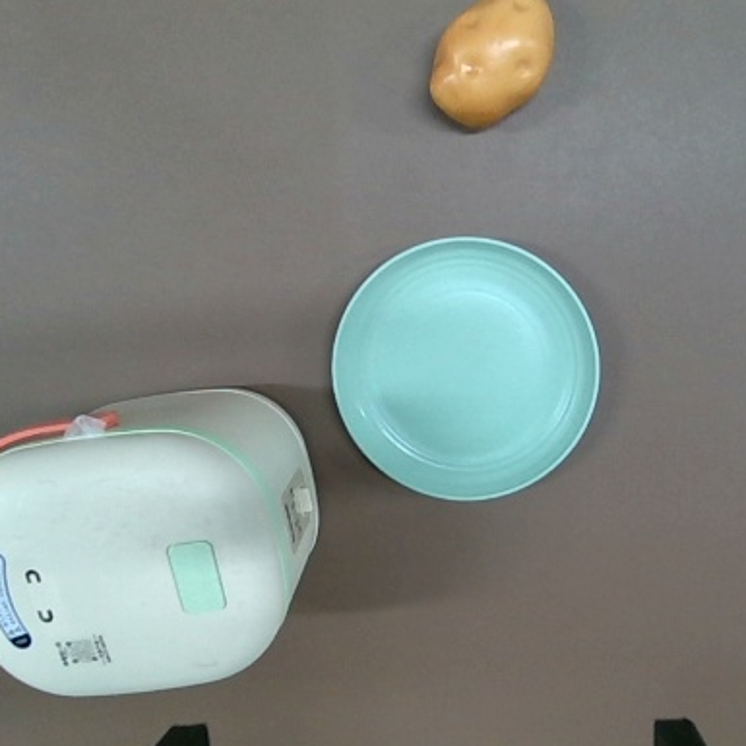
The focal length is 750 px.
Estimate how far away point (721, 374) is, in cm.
58.2
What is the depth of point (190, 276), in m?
0.555
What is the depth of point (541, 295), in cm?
55.1
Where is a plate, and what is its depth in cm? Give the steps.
Location: (467, 349)
Edge pixels: (334, 368), (597, 368)
Size in the image = 597 − 334 = 263 px
True size ≈ 19.7 cm
Depth = focal length × true size ÷ size in the image = 750 × 19.7 ÷ 263 = 56.2 cm
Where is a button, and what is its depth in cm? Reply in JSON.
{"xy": [192, 560], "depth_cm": 42.6}
